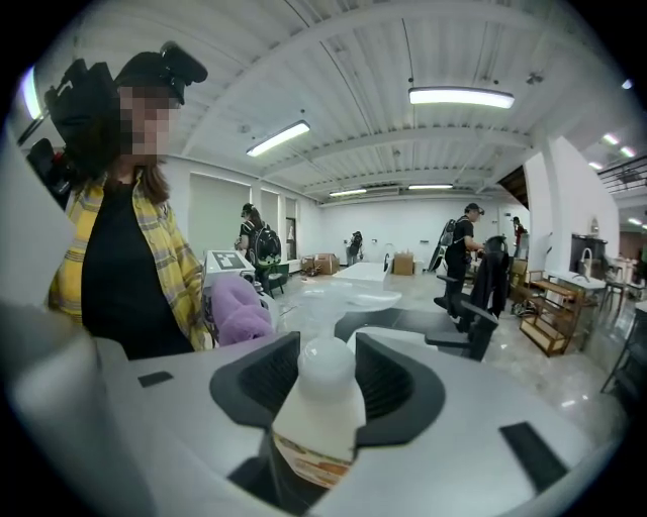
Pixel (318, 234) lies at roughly 5.93 m from the camera.
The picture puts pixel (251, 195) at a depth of 3.59 m.
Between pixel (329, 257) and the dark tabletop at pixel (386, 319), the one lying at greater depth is pixel (329, 257).
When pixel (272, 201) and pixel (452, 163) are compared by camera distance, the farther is pixel (272, 201).
